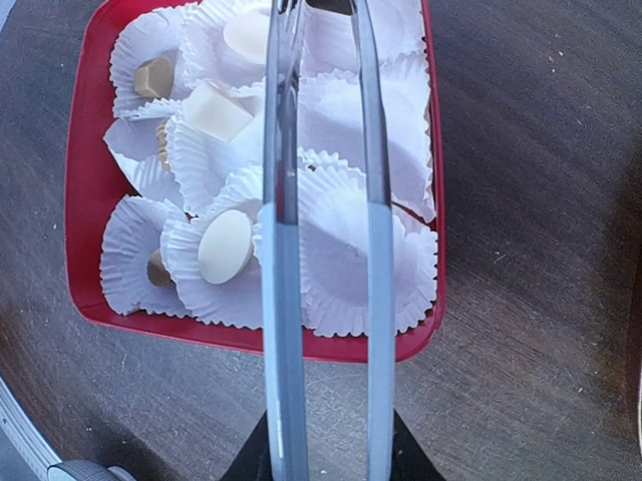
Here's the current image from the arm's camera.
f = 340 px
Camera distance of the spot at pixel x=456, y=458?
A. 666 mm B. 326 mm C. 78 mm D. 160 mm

D

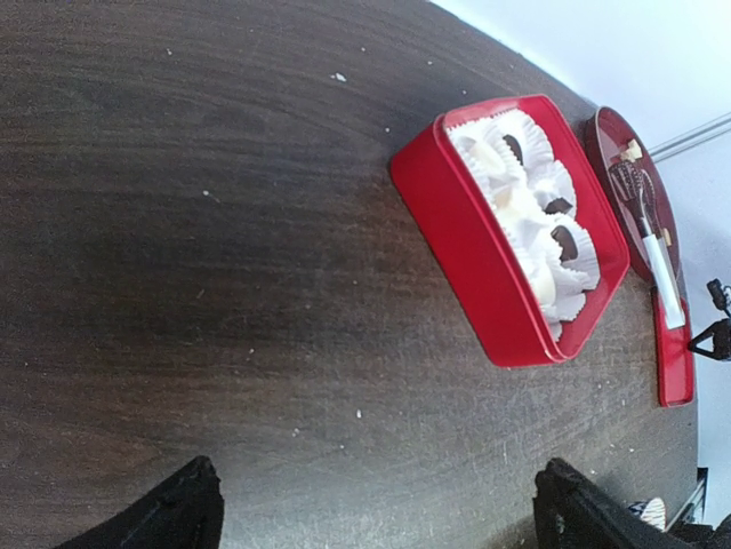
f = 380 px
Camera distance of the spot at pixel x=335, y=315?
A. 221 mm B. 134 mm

A

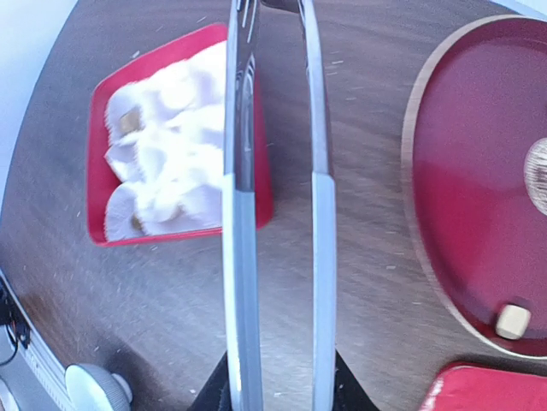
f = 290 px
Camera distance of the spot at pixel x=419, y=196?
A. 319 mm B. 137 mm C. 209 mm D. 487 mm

C

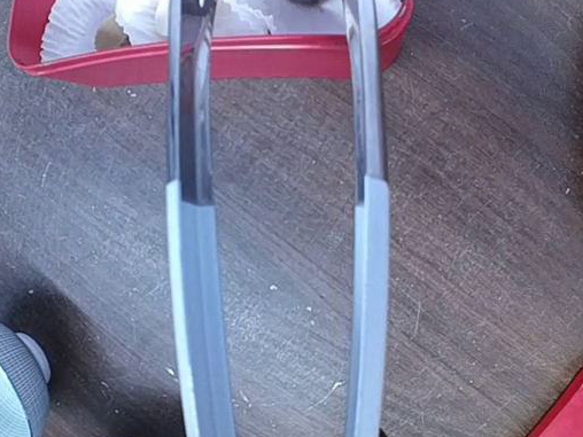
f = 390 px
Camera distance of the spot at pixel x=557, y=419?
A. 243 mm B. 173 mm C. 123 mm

B

